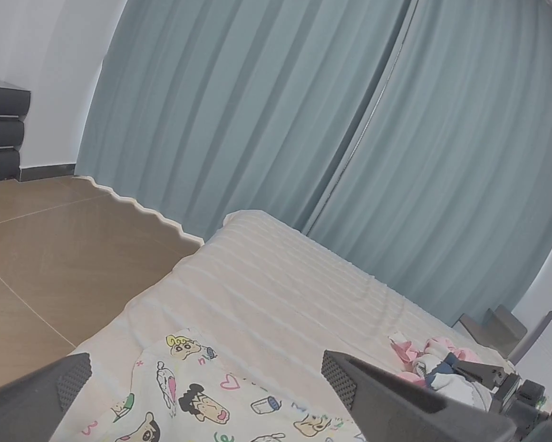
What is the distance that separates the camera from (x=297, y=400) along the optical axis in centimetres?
31.9

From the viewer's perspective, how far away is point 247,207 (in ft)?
4.723

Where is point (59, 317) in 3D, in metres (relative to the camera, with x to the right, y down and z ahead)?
(-0.667, 0.312, 0.545)

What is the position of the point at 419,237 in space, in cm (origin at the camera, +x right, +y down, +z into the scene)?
(83.9, 8.6, 140.1)

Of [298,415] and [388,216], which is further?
[388,216]

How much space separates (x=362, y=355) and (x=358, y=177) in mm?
1005

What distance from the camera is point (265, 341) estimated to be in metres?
0.405

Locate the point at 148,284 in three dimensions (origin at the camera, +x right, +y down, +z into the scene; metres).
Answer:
(-0.542, 0.276, 0.943)

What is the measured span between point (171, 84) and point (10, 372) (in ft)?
5.101

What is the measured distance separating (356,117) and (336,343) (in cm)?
113.3

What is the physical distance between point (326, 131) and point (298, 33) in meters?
0.559

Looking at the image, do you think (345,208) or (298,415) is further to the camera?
(345,208)

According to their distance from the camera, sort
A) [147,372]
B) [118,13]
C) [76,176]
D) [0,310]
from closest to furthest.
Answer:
[147,372] < [0,310] < [118,13] < [76,176]

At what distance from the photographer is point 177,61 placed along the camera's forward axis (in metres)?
1.234

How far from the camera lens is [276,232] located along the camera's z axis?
1008 mm

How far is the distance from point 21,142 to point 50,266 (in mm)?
890

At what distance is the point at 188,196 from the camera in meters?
1.466

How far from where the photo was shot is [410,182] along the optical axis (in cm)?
133.1

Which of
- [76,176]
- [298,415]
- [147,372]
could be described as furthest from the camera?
[76,176]

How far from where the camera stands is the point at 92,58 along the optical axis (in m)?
1.080

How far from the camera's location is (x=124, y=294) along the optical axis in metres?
0.812

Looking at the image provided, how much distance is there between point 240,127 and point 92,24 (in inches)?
43.90

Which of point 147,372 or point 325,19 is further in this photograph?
point 325,19
